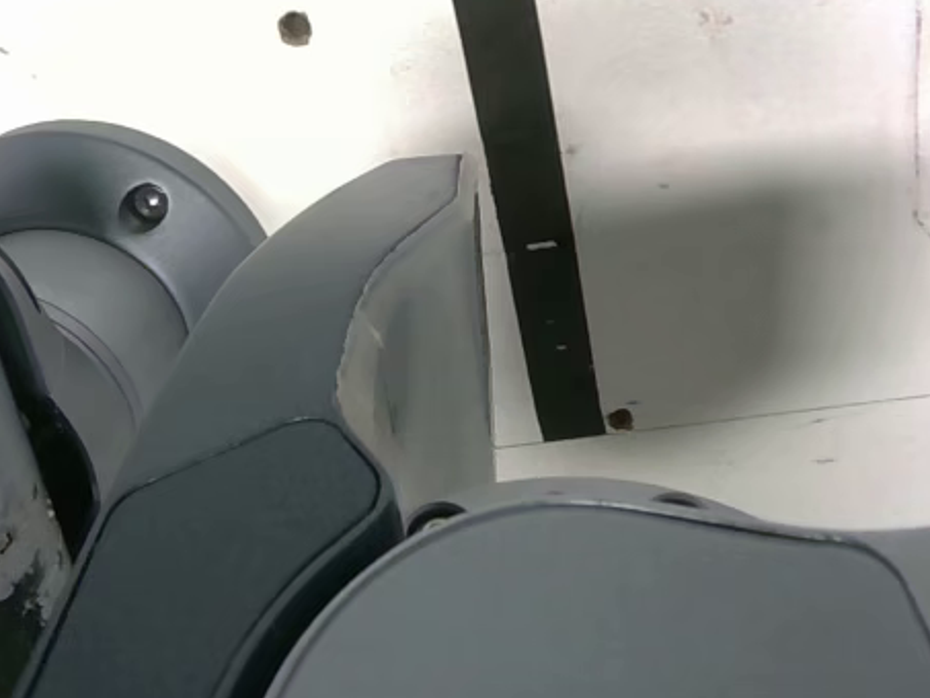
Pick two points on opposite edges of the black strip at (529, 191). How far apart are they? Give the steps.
Physical size ≈ 1.9 cm
Edge pixels: (496, 197), (565, 186)
Apparent size = √((565 − 496)² + (197 − 186)²) = 70 px
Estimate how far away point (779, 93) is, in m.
0.204
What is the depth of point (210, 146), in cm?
21.6
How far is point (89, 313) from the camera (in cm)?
18.6
